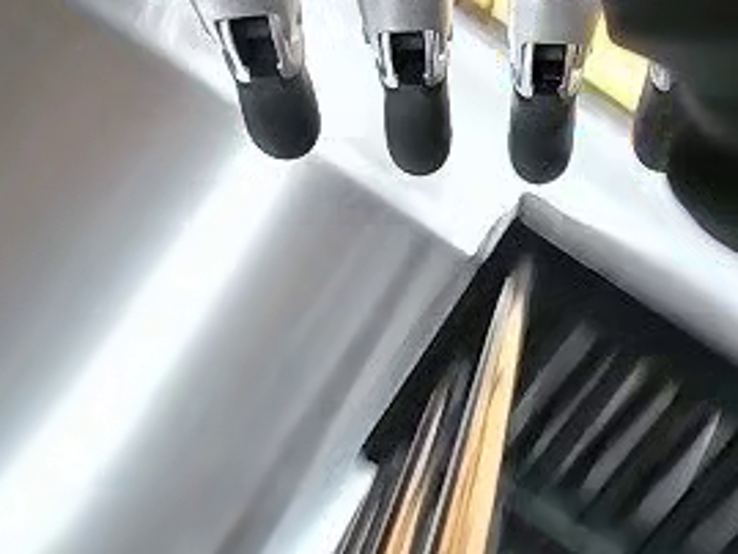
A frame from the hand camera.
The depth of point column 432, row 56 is 0.17 m.
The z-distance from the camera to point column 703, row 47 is 0.06 m.
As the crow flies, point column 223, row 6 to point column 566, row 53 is 0.06 m.
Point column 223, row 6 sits 0.14 m from the camera.
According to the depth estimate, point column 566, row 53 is 0.16 m from the camera.
